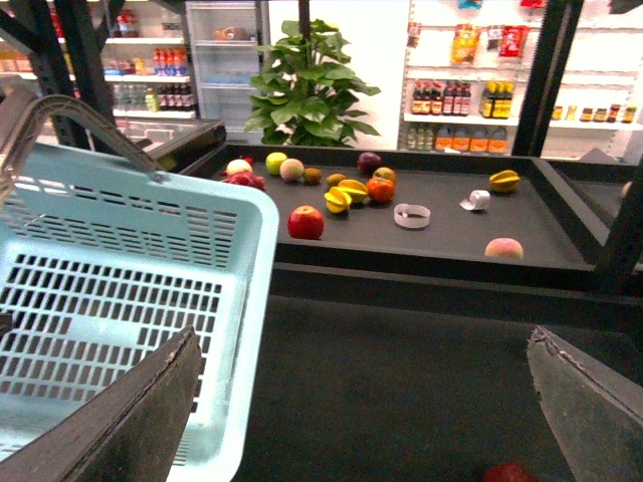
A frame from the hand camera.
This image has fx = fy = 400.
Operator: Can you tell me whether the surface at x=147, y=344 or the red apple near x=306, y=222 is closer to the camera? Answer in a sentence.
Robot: The surface at x=147, y=344 is nearer the lens.
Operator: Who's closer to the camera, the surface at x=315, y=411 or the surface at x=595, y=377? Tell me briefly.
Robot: the surface at x=595, y=377
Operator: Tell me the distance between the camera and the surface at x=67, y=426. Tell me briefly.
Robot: Maybe 0.067 m.
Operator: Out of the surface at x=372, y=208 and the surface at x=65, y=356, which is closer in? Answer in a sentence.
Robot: The surface at x=65, y=356 is closer to the camera.
